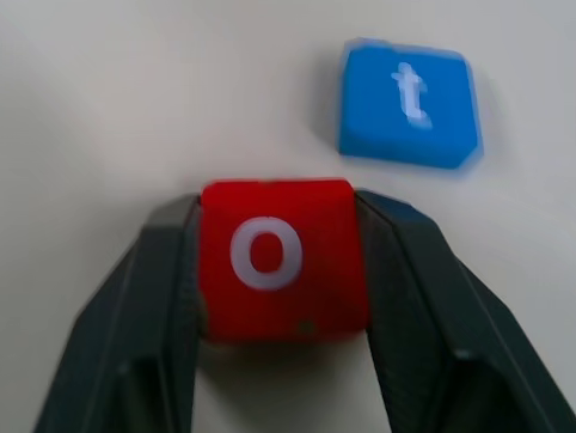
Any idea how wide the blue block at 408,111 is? roughly 0.03 metres
